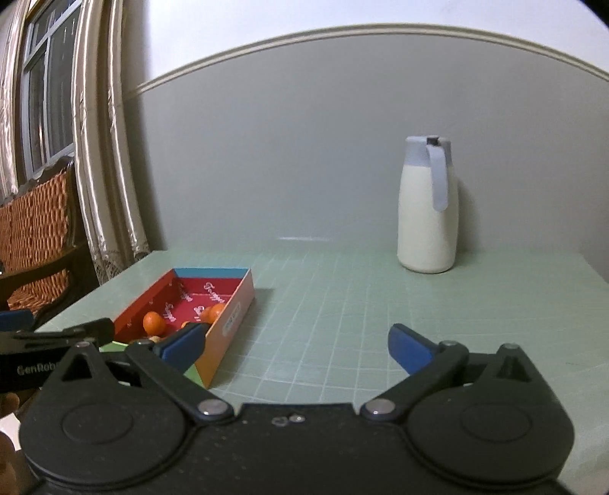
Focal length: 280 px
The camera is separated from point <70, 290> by 0.787 metres.
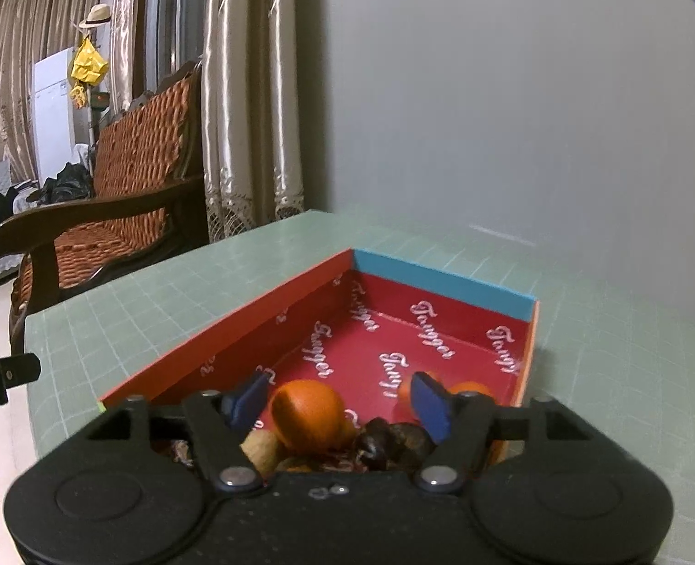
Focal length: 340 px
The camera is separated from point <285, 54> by 0.548 metres.
